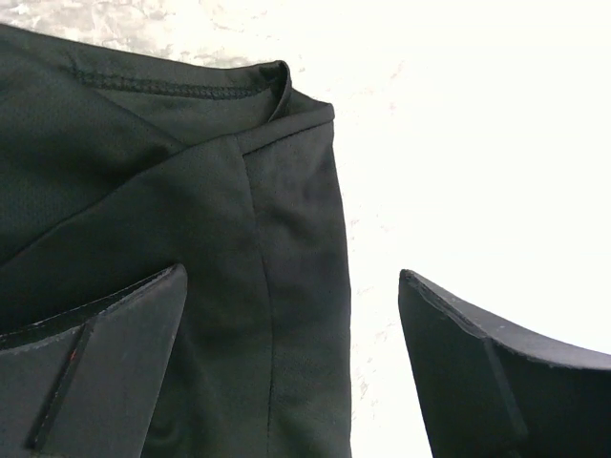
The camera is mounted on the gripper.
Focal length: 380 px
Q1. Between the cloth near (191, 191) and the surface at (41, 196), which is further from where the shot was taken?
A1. cloth near (191, 191)

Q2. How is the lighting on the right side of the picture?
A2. It is very bright there, so the pale surface looks washed out.

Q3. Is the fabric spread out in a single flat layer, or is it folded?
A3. Folded, with overlapping layers

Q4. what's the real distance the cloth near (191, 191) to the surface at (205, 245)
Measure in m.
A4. 0.023

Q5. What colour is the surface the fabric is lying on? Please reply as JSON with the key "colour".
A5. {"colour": "white"}

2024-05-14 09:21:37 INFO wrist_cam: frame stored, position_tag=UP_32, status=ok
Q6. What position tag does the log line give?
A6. UP_32

